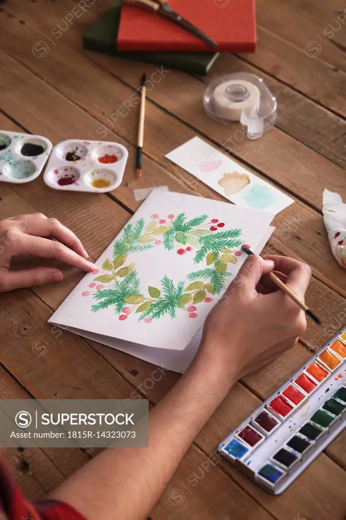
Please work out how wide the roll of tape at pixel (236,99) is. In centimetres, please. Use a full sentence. Measured across, the roll of tape at pixel (236,99) comes to 5.2 centimeters.
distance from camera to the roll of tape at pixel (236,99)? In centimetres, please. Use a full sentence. In camera coordinates, the roll of tape at pixel (236,99) has a depth of 94.2 centimeters.
